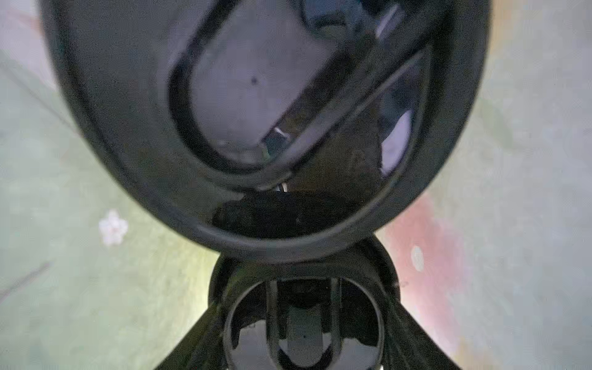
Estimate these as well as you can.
the point at (217, 310) camera distance: 76 millimeters
viewer distance to the point at (401, 334): 75 millimeters
true distance the point at (399, 354) to the point at (401, 326): 11 millimeters
lens-to-point at (214, 343) distance: 68 millimeters
farther one between the point at (540, 34) and the point at (401, 326): the point at (540, 34)
distance camera to the point at (399, 354): 78 millimeters
the point at (370, 312) distance from viewpoint: 76 millimeters
